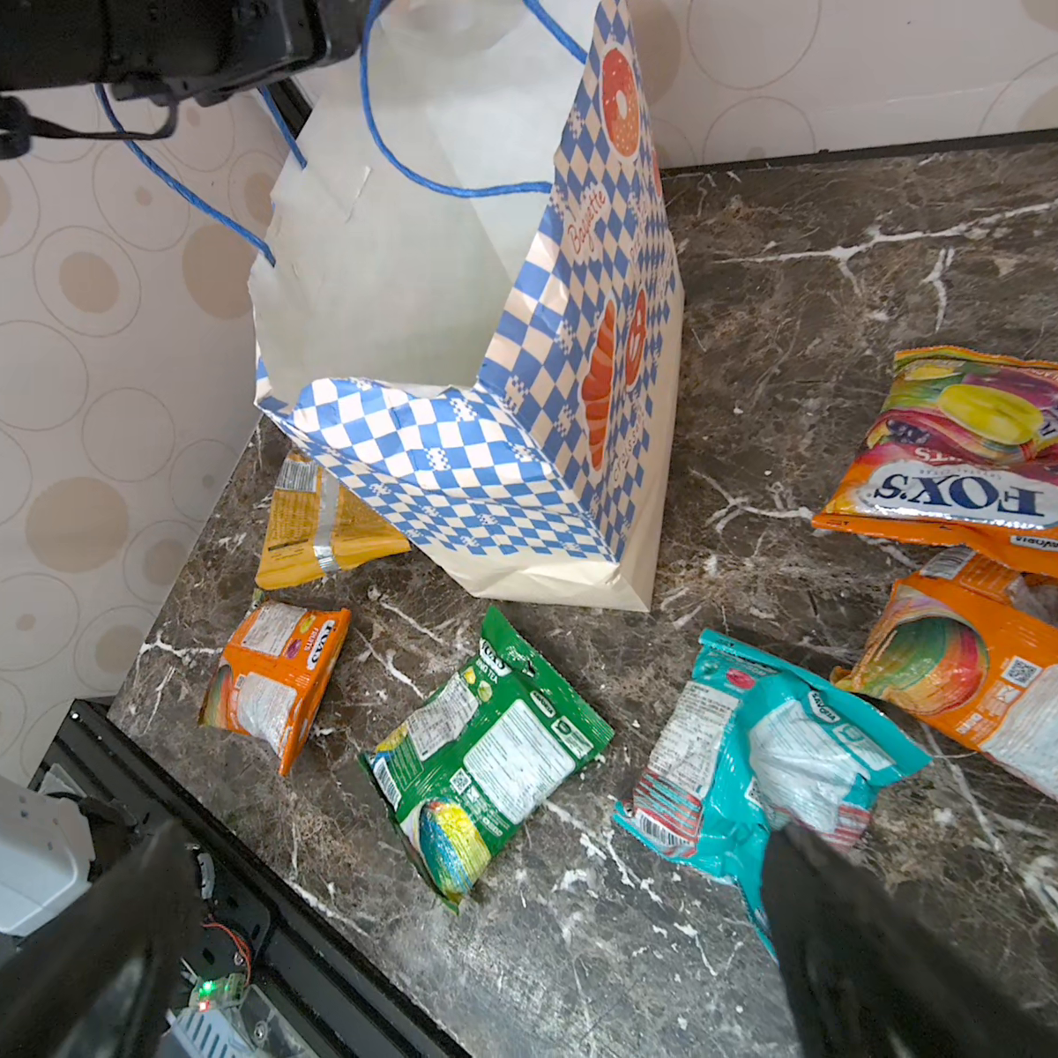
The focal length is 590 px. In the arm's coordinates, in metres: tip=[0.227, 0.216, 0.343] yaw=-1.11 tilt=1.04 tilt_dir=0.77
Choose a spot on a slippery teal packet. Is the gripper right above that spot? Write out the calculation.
Slippery teal packet: at (773, 747)
Going straight down, the gripper lands at: (730, 870)
Gap right in the picture ≈ 0.035 m
Gap up in the picture ≈ 0.057 m
Picture right, in the arm's axes = (cos(yaw), sin(yaw)) = (cos(-1.11), sin(-1.11)) = (0.445, -0.896)
Picture up, in the arm's axes = (-sin(yaw), cos(yaw)) = (0.896, 0.445)
Move = gap right × picture right + gap up × picture up = 0.035 × (0.445, -0.896) + 0.057 × (0.896, 0.445) = (0.067, -0.006) m
New position = tip + move = (0.227, 0.216) + (0.067, -0.006) = (0.294, 0.210) m
Distance to move = √(0.067² + (-0.006)²) = 0.067 m
Lined up (within 0.02 m)? 0.067 ≥ 0.02, so no
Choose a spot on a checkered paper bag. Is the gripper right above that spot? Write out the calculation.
Checkered paper bag: at (491, 420)
Going straight down, the gripper lands at: (730, 870)
Gap right in the picture ≈ -0.038 m
Gap up in the picture ≈ 0.151 m
Picture right, in the arm's axes = (cos(yaw), sin(yaw)) = (cos(-1.11), sin(-1.11)) = (0.445, -0.896)
Picture up, in the arm's axes = (-sin(yaw), cos(yaw)) = (0.896, 0.445)
Move = gap right × picture right + gap up × picture up = -0.038 × (0.445, -0.896) + 0.151 × (0.896, 0.445) = (0.118, 0.101) m
New position = tip + move = (0.227, 0.216) + (0.118, 0.101) = (0.345, 0.317) m
Distance to move = √(0.118² + 0.101²) = 0.155 m
Lined up (within 0.02 m)? 0.155 ≥ 0.02, so no
